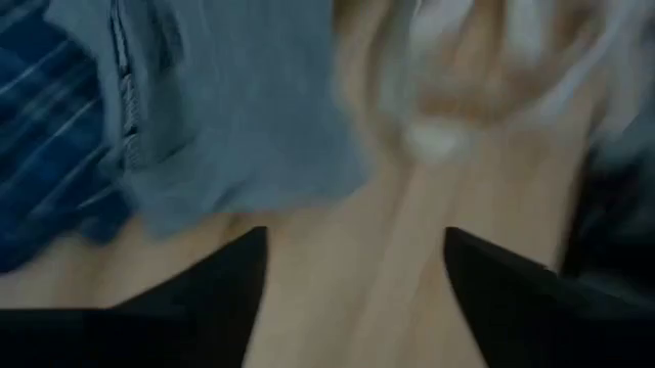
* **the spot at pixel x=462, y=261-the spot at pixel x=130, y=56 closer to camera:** the spot at pixel x=462, y=261
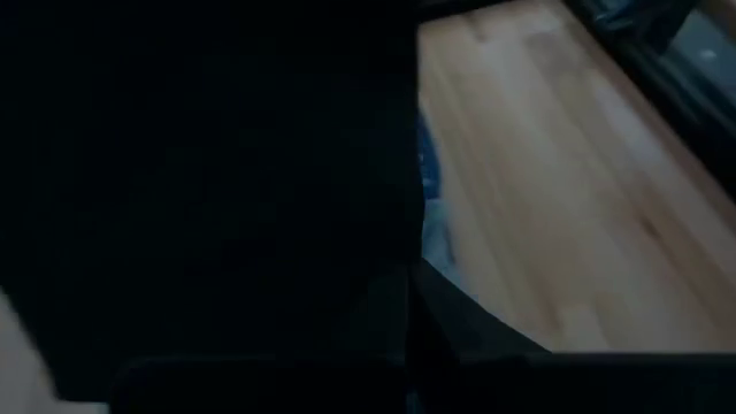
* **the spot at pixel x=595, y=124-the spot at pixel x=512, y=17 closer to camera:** the spot at pixel x=595, y=124
